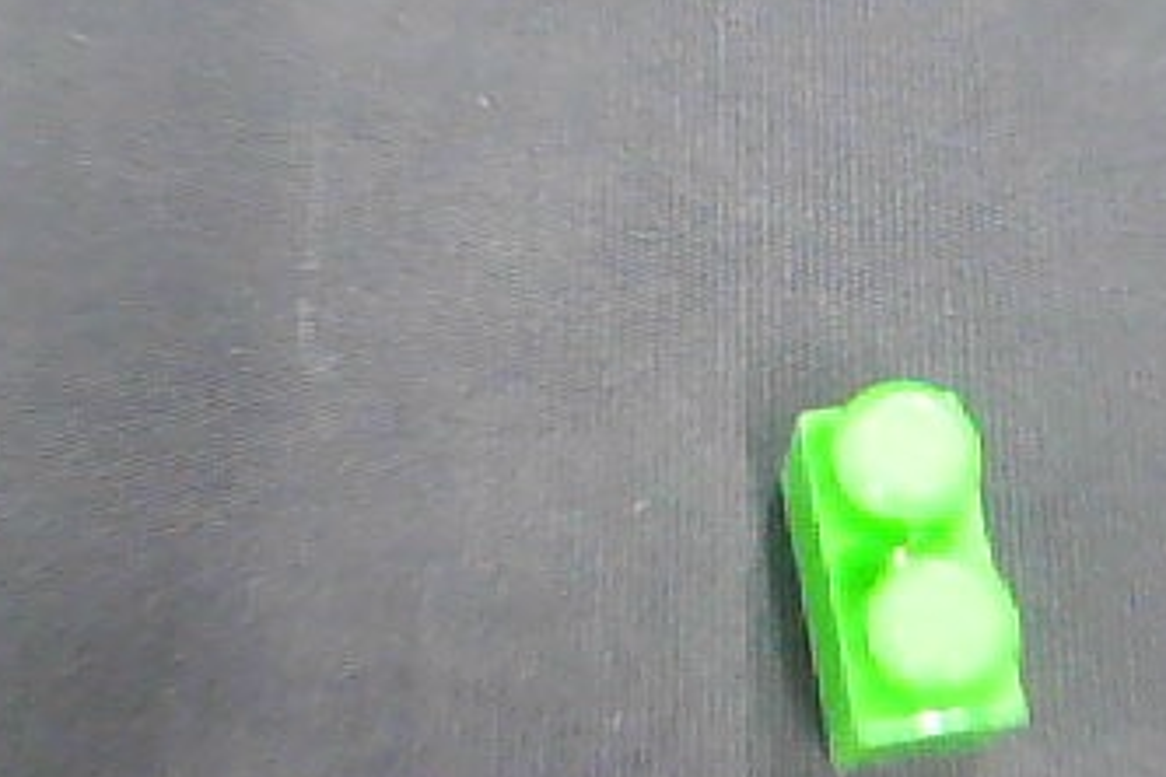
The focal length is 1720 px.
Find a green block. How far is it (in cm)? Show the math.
Location: (908, 607)
Edges: (871, 389), (935, 747)
Size in the image = sqrt((935 - 871)^2 + (747 - 389)^2) = 364 px
True size ≈ 6.4 cm
Depth = focal length * true size / size in the image = 1720 * 6.4 / 364 = 30.2 cm
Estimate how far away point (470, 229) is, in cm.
36.9
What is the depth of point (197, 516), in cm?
34.5
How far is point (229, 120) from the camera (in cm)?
37.4
